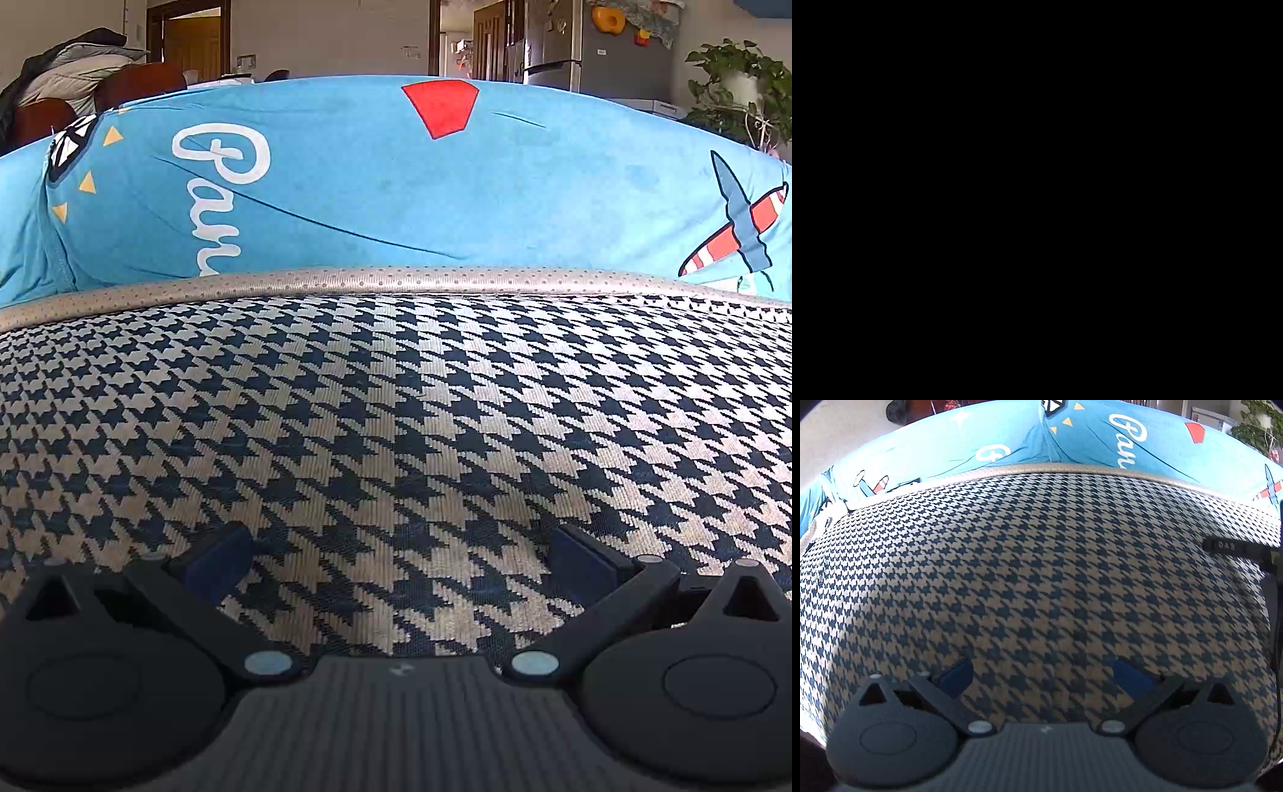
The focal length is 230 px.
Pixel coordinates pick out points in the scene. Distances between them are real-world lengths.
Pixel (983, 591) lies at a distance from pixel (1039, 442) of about 36 cm.
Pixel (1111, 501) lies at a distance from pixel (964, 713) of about 35 cm.
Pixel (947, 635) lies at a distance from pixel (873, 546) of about 27 cm.
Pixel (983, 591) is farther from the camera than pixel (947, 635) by 3 cm.
